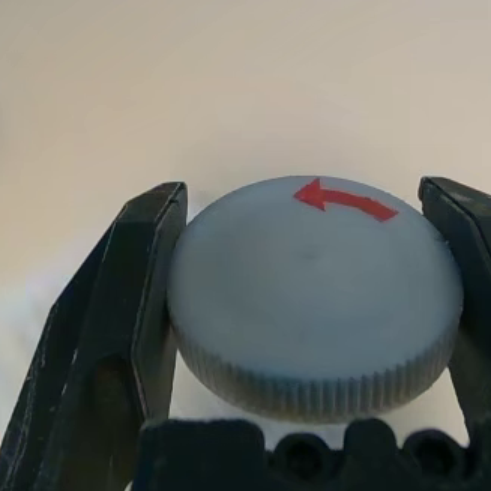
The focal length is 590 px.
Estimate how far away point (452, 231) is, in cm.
10.9
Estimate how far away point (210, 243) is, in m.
0.105
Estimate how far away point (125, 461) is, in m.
0.081
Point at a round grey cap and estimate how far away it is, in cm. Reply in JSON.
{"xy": [316, 293], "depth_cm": 9.5}
